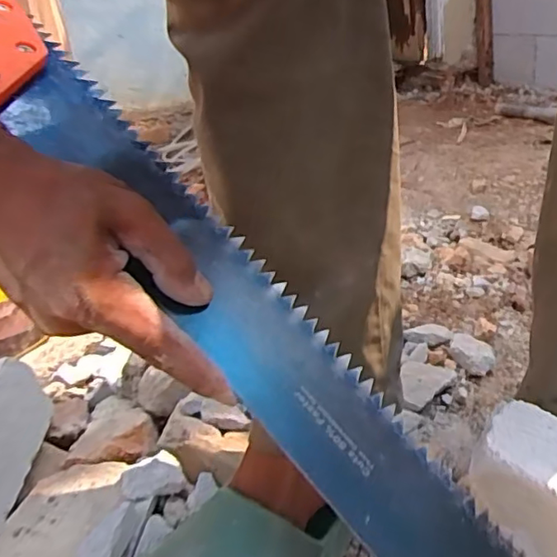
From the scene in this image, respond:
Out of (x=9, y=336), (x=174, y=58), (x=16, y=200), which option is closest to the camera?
(x=16, y=200)

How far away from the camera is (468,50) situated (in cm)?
208.7

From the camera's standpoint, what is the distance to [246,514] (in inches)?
15.86

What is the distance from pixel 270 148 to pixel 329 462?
0.19 metres

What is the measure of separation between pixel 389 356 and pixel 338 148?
0.18m

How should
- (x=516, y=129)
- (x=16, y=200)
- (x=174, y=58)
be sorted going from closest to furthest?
1. (x=16, y=200)
2. (x=516, y=129)
3. (x=174, y=58)

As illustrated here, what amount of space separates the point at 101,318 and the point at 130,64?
163.3 cm

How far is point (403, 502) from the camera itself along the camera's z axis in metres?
0.31

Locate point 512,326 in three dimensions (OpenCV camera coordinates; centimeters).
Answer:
(31.5, 6.3, 70.3)

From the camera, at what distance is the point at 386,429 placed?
33.1 cm

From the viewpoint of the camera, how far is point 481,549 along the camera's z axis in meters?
0.32

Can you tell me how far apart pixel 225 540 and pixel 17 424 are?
30.5 centimetres

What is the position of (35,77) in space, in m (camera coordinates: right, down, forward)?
(-0.151, -0.132, 0.371)

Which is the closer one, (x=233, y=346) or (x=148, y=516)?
(x=233, y=346)

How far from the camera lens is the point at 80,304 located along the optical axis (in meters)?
0.28

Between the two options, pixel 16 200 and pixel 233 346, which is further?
pixel 233 346

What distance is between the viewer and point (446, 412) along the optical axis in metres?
0.59

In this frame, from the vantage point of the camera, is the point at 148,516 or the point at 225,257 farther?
the point at 148,516

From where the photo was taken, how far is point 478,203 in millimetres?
1046

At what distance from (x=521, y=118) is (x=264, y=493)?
5.044ft

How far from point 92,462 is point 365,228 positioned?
0.36 metres

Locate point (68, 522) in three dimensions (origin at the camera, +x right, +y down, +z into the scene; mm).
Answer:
(-162, 194, 547)

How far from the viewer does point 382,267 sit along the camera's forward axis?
43.1 centimetres
